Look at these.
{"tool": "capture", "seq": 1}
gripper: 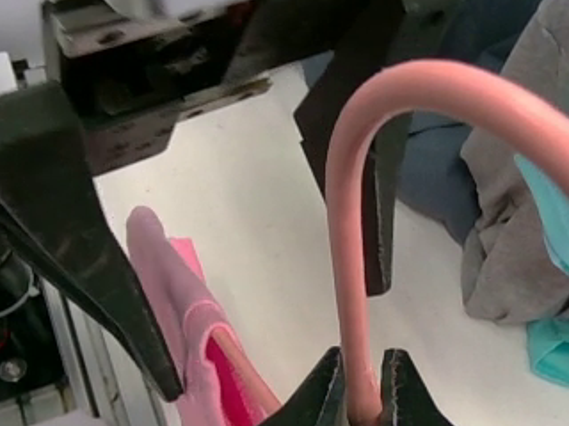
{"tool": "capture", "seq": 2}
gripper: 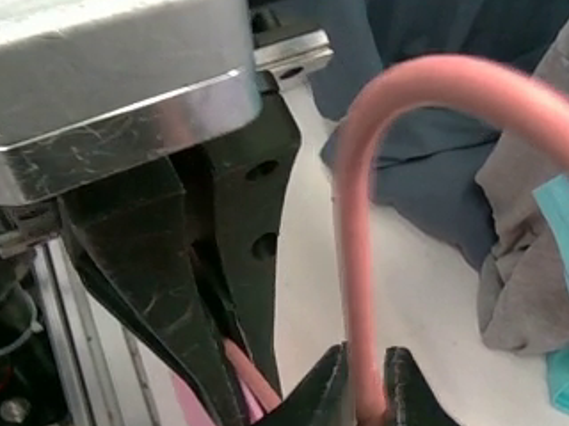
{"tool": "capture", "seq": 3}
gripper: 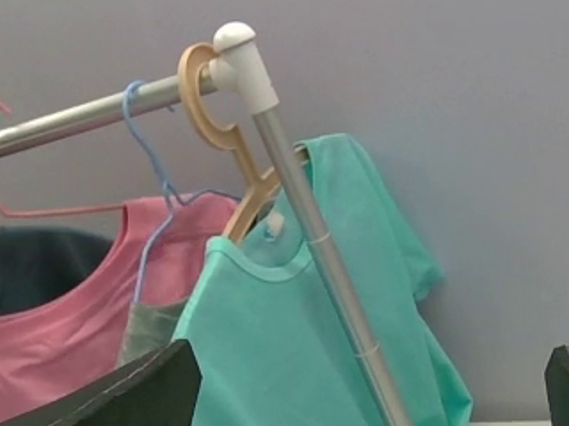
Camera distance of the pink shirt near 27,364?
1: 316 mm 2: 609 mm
2
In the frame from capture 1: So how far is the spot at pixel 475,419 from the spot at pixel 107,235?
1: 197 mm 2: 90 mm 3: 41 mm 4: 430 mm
4
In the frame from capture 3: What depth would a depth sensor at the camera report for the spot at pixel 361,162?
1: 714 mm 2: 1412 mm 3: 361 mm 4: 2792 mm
1
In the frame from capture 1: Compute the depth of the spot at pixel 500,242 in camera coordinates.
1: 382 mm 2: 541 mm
2
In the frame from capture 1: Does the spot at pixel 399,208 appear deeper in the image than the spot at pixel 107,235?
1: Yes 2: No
1
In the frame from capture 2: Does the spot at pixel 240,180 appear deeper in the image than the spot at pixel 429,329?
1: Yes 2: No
2
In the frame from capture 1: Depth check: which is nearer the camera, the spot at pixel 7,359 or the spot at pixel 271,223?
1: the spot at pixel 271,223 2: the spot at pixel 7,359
2
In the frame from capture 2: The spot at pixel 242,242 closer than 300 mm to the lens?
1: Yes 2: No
1
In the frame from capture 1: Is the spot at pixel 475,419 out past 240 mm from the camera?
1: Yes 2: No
1
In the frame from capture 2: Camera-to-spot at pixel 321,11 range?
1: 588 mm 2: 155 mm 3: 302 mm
1
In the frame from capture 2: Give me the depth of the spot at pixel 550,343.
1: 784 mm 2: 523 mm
2
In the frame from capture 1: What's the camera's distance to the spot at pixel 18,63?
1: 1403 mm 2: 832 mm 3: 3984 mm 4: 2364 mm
2
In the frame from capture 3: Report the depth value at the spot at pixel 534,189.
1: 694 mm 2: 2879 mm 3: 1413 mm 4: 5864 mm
1
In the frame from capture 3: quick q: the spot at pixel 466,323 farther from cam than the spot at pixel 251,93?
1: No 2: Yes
2
